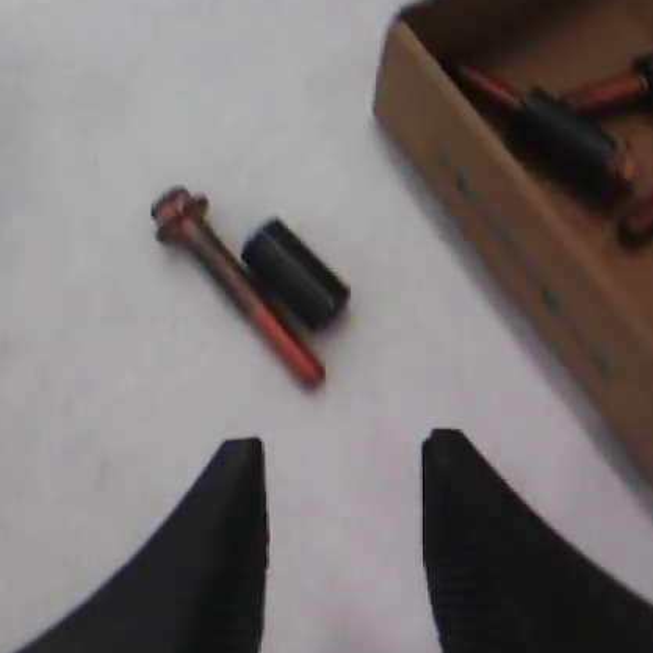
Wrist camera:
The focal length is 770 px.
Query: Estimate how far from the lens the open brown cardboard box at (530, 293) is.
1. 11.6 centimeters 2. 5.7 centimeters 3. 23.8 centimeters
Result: 3.
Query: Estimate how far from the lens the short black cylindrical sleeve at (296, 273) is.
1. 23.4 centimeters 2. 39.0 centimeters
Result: 1.
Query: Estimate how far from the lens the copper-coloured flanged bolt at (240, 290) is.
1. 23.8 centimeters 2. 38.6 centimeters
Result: 1.
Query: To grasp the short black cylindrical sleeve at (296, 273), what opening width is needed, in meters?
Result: 0.017 meters
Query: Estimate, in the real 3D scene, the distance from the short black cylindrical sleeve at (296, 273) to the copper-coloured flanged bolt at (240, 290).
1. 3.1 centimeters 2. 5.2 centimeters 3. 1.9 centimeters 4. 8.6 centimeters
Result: 3.
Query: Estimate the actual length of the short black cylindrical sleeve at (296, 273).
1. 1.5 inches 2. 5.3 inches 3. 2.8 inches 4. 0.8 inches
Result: 1.
